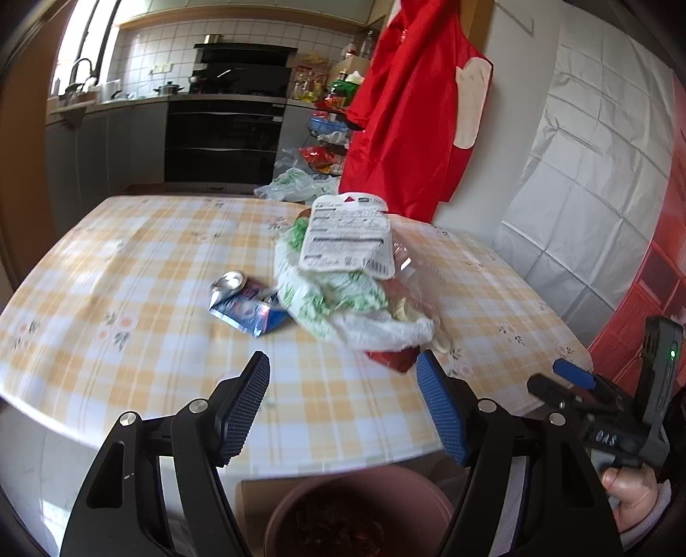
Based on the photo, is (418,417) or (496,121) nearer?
(418,417)

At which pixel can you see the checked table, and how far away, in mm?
(128,300), 274 mm

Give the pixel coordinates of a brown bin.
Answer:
(360, 514)

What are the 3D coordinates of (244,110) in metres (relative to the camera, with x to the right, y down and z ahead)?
(-0.693, -1.249, 1.496)

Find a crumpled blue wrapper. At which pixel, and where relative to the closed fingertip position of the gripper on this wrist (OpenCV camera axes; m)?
(248, 306), offset (-0.116, -0.007, 0.190)

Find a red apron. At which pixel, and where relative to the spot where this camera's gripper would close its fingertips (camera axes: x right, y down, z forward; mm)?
[411,112], offset (177, -469, 413)

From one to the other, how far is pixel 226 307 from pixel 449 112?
0.673m

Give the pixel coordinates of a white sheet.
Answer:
[591,193]

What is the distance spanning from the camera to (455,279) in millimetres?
540

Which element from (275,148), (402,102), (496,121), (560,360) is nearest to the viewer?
(560,360)

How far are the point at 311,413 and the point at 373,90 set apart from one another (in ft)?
2.559

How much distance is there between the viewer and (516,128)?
1.971ft

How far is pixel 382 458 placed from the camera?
21.8 cm

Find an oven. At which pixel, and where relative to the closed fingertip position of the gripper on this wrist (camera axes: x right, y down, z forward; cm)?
(223, 128), offset (-85.5, -117.5, 140.9)

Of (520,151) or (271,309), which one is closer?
(271,309)

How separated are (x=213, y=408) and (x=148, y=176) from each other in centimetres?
227.3

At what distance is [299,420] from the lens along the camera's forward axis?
0.750 feet

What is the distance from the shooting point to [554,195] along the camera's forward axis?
641mm

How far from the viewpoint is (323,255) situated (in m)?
0.287

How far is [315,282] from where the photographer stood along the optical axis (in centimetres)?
26.8

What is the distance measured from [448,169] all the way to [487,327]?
1.467 ft

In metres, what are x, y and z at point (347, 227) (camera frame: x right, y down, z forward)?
(0.008, -0.073, 0.332)

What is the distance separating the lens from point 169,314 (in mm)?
282
